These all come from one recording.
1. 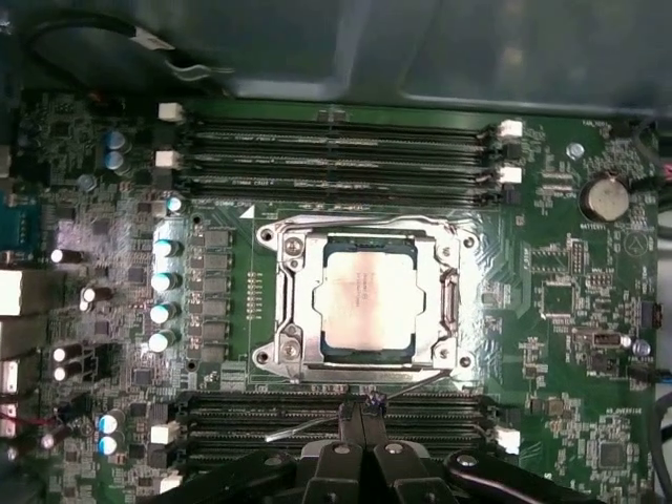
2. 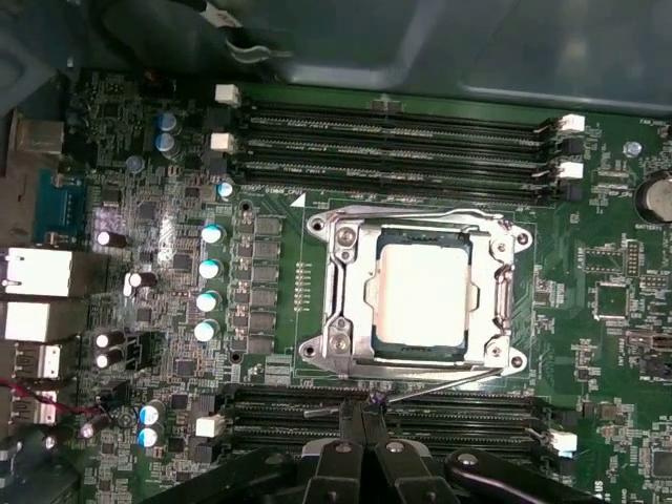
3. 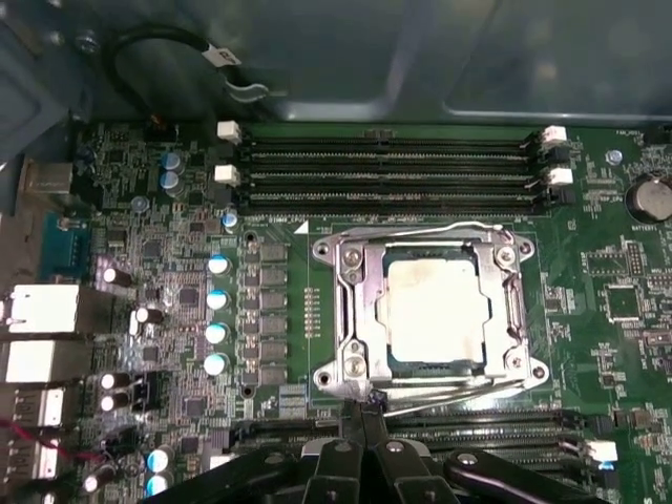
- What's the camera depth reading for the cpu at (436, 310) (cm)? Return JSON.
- {"result_cm": 18}
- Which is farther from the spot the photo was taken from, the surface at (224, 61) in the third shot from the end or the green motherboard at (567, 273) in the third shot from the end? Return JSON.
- {"result": "green motherboard at (567, 273) in the third shot from the end"}
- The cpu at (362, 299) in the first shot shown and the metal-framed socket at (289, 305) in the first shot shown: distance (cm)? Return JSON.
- {"result_cm": 3}
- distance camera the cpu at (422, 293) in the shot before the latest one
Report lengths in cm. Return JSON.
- {"result_cm": 18}
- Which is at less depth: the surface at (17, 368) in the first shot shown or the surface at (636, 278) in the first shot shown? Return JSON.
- {"result": "surface at (17, 368) in the first shot shown"}
